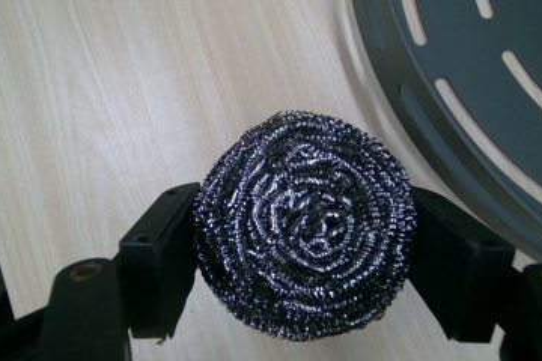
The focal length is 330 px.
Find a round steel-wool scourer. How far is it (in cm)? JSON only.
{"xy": [307, 218], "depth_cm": 6.6}
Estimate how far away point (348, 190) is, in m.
0.068
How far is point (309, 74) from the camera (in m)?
0.184
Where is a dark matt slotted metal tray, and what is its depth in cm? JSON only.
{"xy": [526, 29], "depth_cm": 18.1}
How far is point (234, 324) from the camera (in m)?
0.175
